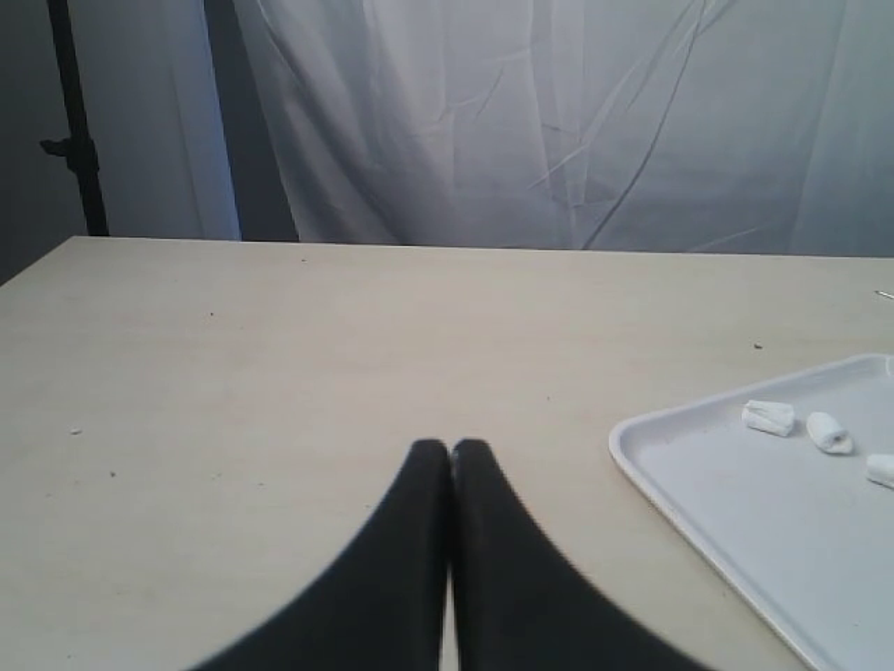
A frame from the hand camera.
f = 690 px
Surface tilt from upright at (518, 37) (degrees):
3
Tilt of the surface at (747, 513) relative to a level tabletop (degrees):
1
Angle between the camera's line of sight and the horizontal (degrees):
30
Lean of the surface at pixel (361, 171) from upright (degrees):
12
